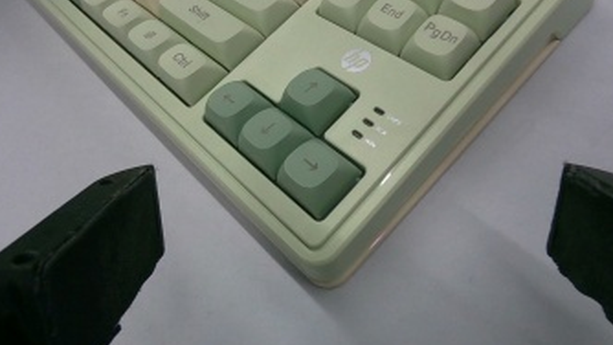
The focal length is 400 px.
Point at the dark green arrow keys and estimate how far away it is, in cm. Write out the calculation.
Location: (283, 127)
Endpoints: (258, 167), (336, 79)
Size in pixels = √((336 − 258)² + (167 − 79)²) = 118 px
Physical size ≈ 3.6 cm
Distance = focal length × physical size ÷ size in pixels = 400 × 3.6 ÷ 118 = 12.2 cm
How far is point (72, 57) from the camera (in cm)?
20.2
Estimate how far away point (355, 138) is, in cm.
11.7
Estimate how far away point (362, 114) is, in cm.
12.1
